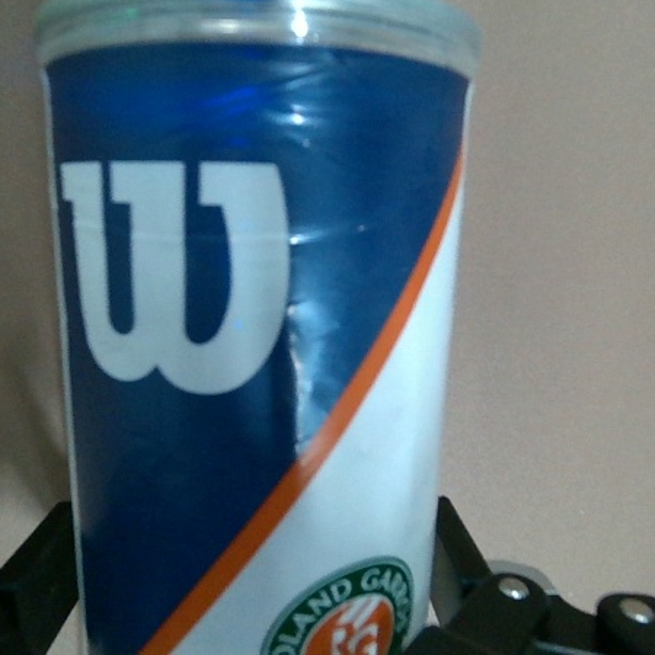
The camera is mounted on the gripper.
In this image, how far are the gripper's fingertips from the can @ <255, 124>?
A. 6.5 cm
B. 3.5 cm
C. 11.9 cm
C
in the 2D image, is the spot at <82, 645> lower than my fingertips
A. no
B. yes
B
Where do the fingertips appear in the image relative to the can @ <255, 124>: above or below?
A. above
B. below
B
